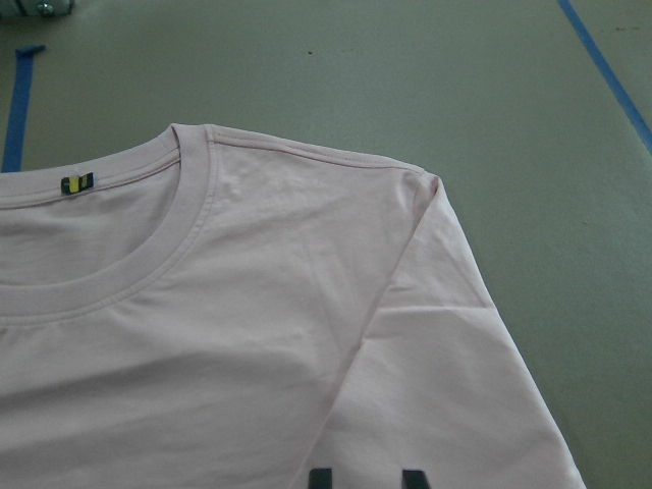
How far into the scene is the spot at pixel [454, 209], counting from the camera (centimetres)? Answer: 28.0 cm
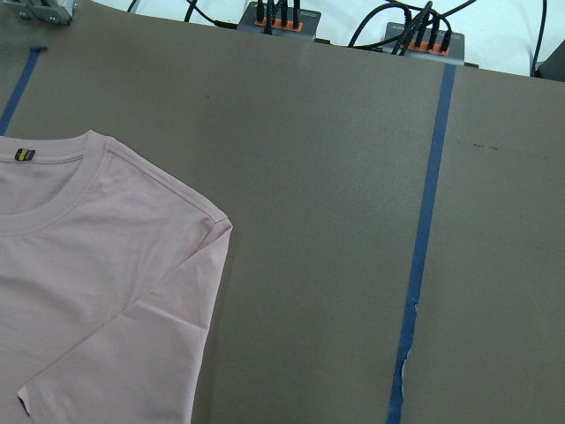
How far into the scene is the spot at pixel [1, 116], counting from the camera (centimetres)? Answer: 39.2 cm
